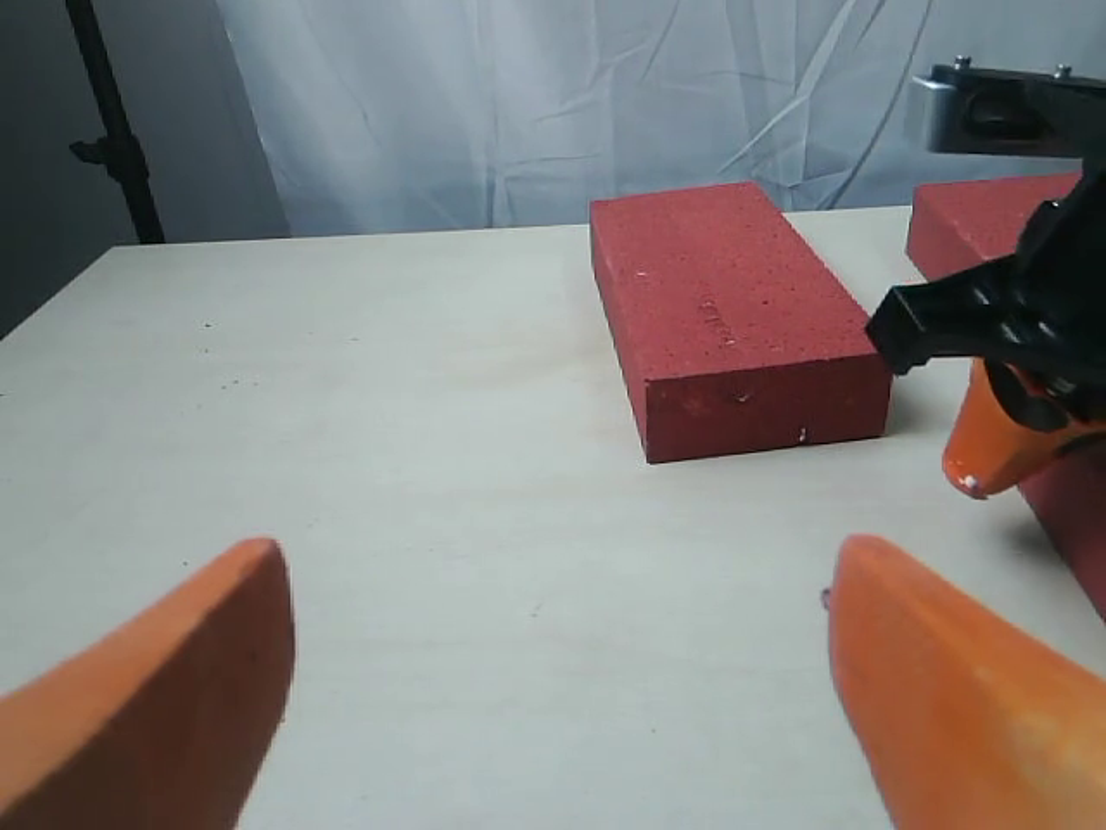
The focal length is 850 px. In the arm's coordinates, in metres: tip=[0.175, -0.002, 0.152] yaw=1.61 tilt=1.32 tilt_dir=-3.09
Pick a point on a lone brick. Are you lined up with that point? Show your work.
Lone brick: pixel (735, 319)
Where the gripper would land if lowered straight down: below the image
Error right in the image ≈ 0.090 m
Error up in the image ≈ 0.296 m
Image right, in the arm's axes = (cos(yaw), sin(yaw)) = (cos(1.61), sin(1.61)) = (-0.039, 0.999)
Image up, in the arm's axes = (-sin(yaw), cos(yaw)) = (-0.999, -0.039)
Move = error right · image right + error up · image up = 0.090 · (-0.039, 0.999) + 0.296 · (-0.999, -0.039) = (-0.299, 0.078) m
Target = tip + move = (0.175, -0.002) + (-0.299, 0.078) = (-0.124, 0.076) m
Distance to move = √((-0.299)² + 0.078²) = 0.309 m
Lined up (within 0.02 m)? 0.309 ≥ 0.02, so no
